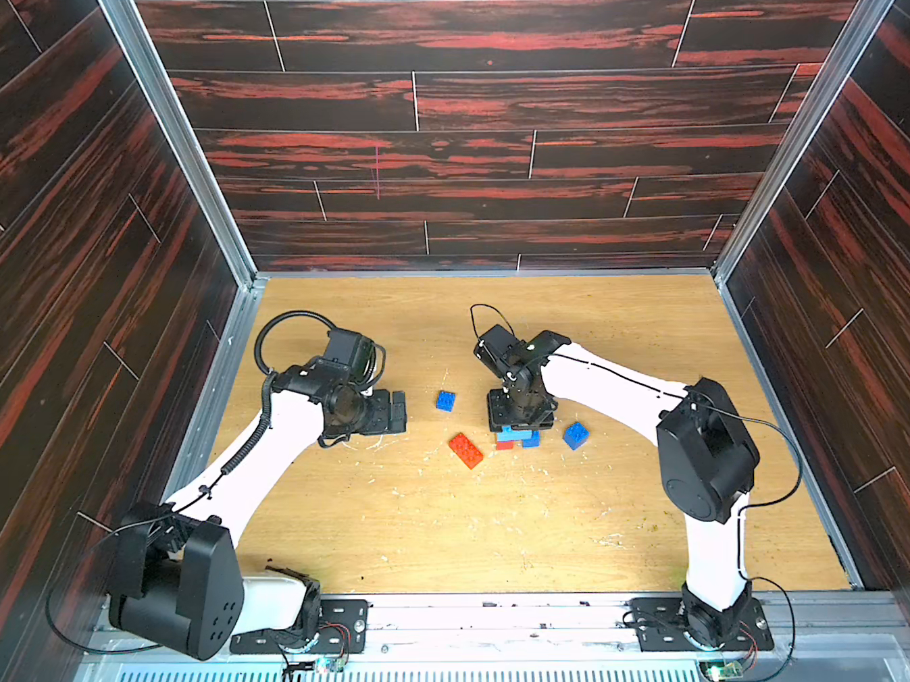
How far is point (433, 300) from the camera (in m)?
1.180
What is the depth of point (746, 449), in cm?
53.2
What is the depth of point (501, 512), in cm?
86.7
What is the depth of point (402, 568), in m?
0.814
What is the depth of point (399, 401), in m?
0.786
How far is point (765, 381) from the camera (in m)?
1.085
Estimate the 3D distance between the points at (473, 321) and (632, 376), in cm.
27.3
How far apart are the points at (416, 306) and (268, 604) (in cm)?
70.7
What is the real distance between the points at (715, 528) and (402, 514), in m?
0.513
